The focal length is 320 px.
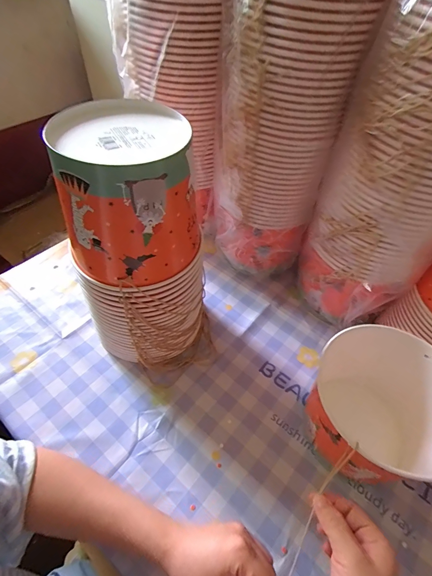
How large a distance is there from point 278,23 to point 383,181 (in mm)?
190

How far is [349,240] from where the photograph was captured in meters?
0.405

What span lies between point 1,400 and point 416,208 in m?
0.565

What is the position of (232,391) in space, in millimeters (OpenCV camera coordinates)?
(24, 151, 465)

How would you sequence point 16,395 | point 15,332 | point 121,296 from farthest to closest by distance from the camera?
point 15,332 → point 16,395 → point 121,296

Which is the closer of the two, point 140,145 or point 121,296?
point 140,145

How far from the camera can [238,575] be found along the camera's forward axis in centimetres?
27.2

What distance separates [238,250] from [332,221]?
0.175 metres

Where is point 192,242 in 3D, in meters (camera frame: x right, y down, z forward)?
(-0.027, -0.052, 0.364)

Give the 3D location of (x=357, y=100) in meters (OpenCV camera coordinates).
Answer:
(0.148, -0.196, 0.333)

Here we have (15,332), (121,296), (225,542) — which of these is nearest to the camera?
(225,542)

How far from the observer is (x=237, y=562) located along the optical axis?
276 millimetres

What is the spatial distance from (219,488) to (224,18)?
541 millimetres

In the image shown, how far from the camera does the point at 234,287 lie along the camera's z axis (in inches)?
23.24

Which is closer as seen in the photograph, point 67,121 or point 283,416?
point 67,121

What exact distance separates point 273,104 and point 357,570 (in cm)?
44.8

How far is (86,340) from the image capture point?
495 millimetres

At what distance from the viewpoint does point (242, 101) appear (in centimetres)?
37.8

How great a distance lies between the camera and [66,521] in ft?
1.022

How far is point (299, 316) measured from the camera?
559mm

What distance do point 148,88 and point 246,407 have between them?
463mm

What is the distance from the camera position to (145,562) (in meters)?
0.331
